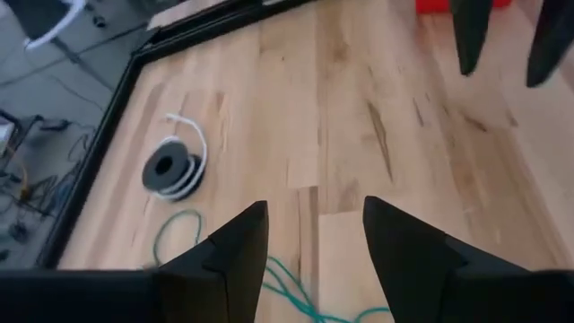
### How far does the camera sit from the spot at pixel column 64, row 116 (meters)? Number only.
2.309

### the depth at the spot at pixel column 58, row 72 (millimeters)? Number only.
2831

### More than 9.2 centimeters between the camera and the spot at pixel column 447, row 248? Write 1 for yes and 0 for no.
0

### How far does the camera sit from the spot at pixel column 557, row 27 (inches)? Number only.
5.1

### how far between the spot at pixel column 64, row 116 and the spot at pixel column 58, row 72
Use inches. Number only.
34.2

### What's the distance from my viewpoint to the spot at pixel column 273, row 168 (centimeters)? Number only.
32.4

